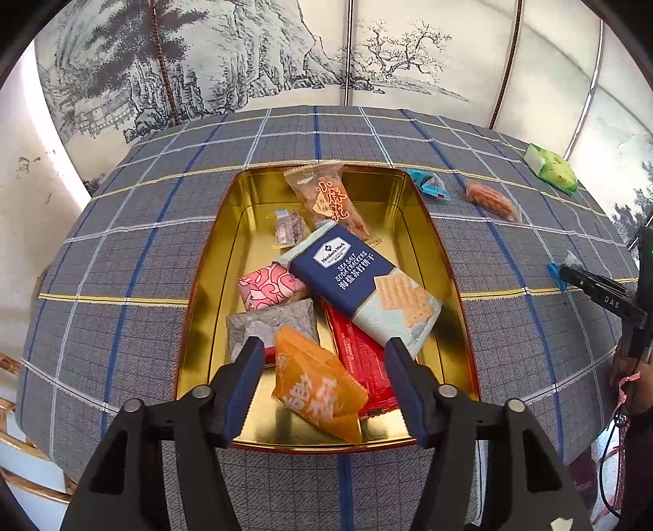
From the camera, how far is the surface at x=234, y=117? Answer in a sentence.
From the lens, the surface at x=234, y=117 is about 45.5 cm away.

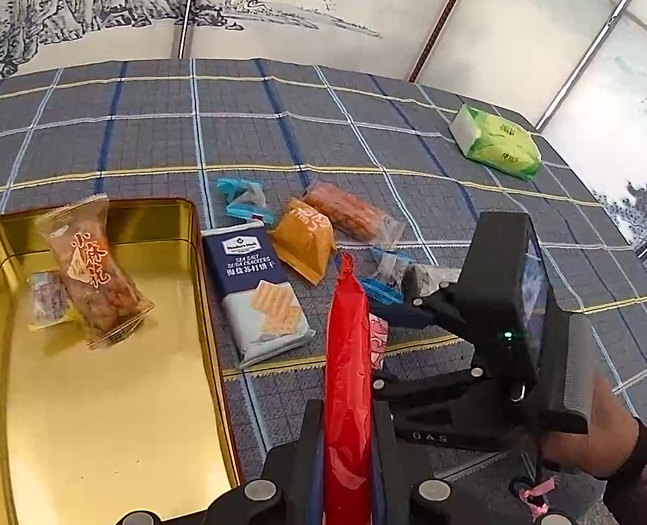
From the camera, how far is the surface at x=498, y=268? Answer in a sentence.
From the lens, the surface at x=498, y=268 is about 17.3 cm away.

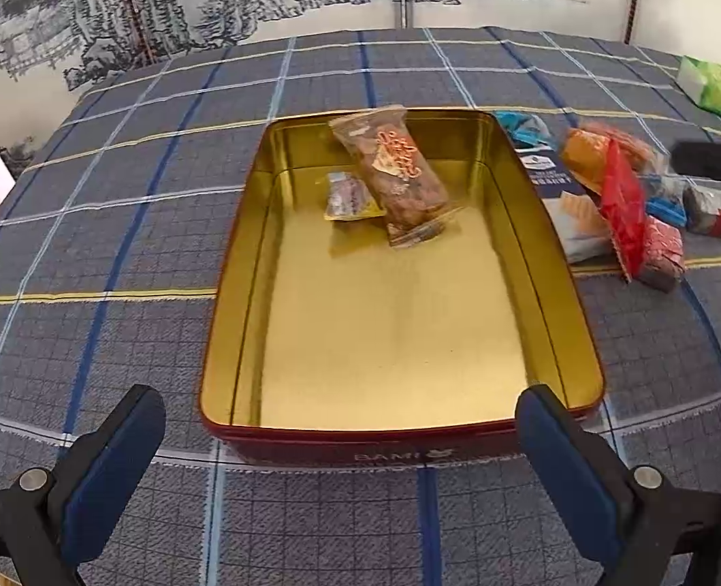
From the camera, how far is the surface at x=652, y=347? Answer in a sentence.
From the lens, the surface at x=652, y=347 is about 21.3 cm away.

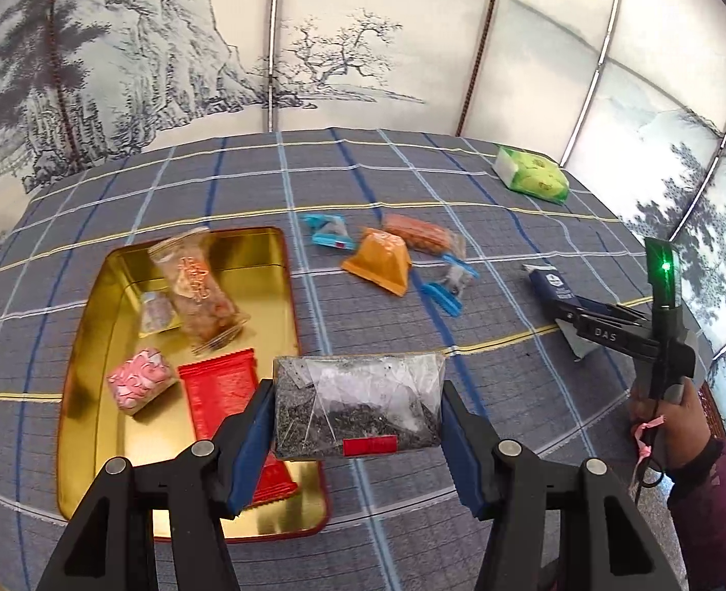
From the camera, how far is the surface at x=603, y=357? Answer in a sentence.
From the lens, the surface at x=603, y=357 is about 27.9 cm away.

